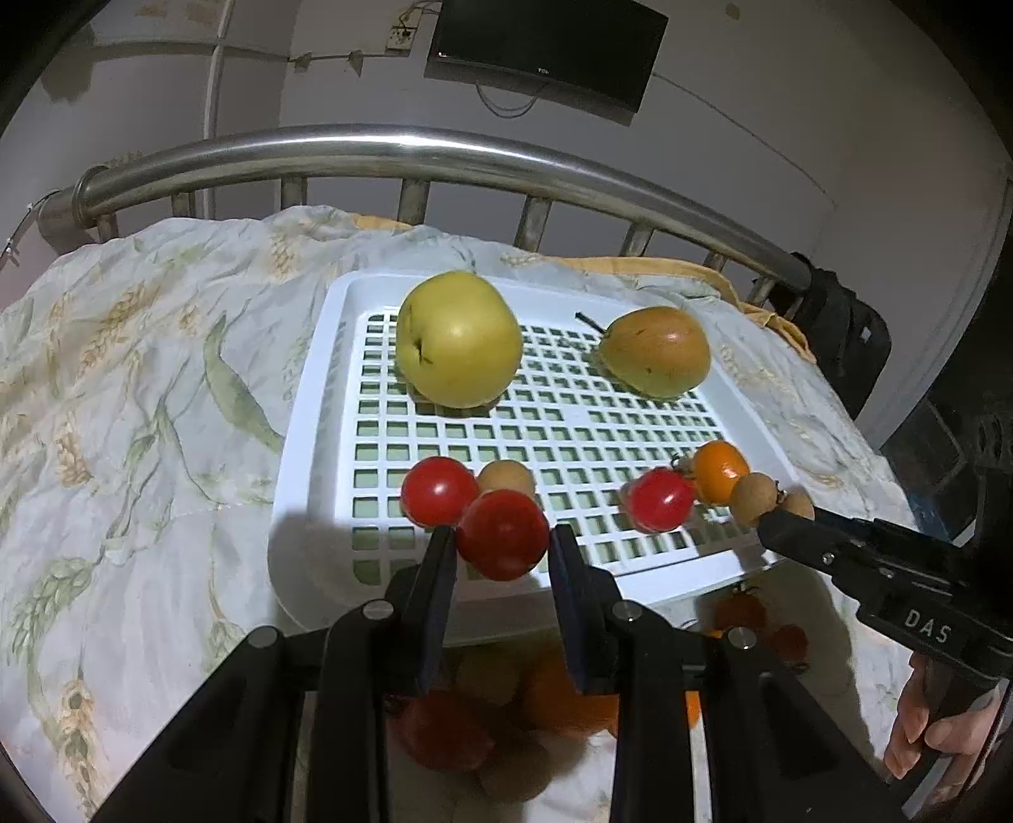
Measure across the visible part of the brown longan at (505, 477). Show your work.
Real size ≈ 2.4 cm
Edges: (478, 475), (534, 481)
Apparent size = √((534 - 478)² + (481 - 475)²) = 56 px
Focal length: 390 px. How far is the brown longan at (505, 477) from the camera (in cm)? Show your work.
Depth = focal length × real size / apparent size = 390 × 2.4 / 56 = 16.7 cm
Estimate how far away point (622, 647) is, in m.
0.071
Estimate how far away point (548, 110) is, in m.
1.012
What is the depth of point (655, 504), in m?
0.175
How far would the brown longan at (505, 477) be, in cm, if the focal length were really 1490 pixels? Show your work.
Depth = focal length × real size / apparent size = 1490 × 2.4 / 56 = 63.9 cm
